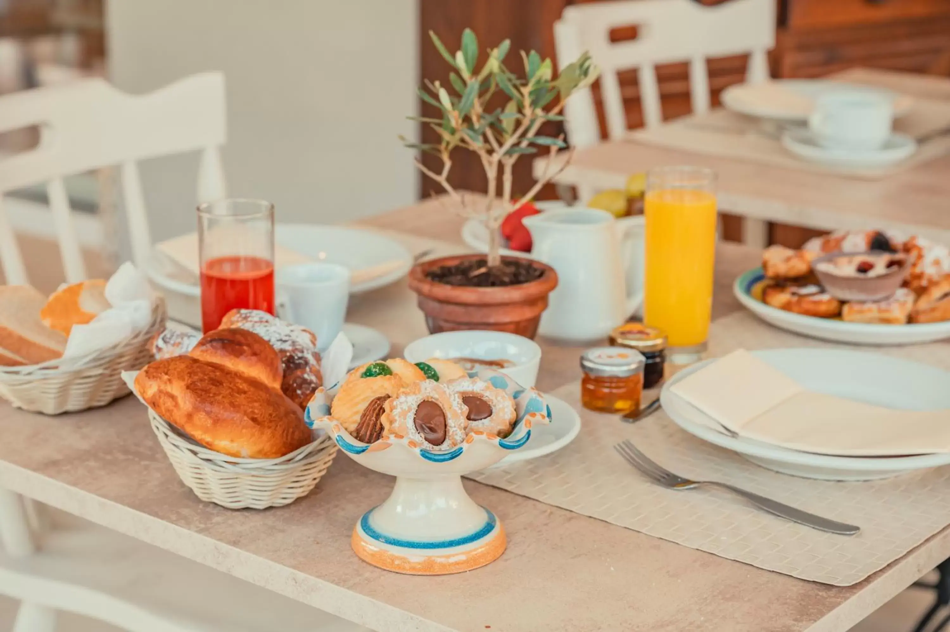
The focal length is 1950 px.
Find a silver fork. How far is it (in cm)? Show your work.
Pixel: (749, 495)
Opposite edges: (614, 448), (853, 533)
Apparent size = sqrt((853 - 614)^2 + (533 - 448)^2) = 254 px
True size ≈ 18.4 cm
Depth = focal length * true size / apparent size = 1950 * 18.4 / 254 = 141.3 cm
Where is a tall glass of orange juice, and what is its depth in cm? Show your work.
Pixel: (679, 257)
Opposite edges: (679, 166), (681, 362)
Apparent size = sqrt((681 - 679)^2 + (362 - 166)^2) = 196 px
True size ≈ 16.8 cm
Depth = focal length * true size / apparent size = 1950 * 16.8 / 196 = 167.1 cm
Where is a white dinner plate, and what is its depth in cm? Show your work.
Pixel: (313, 248)
Opposite edges: (146, 269), (405, 248)
Apparent size = sqrt((405 - 146)^2 + (269 - 248)^2) = 260 px
True size ≈ 25.9 cm
Depth = focal length * true size / apparent size = 1950 * 25.9 / 260 = 194.2 cm
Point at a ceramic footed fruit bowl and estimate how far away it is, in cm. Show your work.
Pixel: (427, 456)
Opposite edges: (420, 363), (435, 574)
Apparent size = sqrt((435 - 420)^2 + (574 - 363)^2) = 212 px
True size ≈ 13.9 cm
Depth = focal length * true size / apparent size = 1950 * 13.9 / 212 = 127.9 cm
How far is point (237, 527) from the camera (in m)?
1.34
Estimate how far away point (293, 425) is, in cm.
135.6
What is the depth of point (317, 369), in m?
1.44
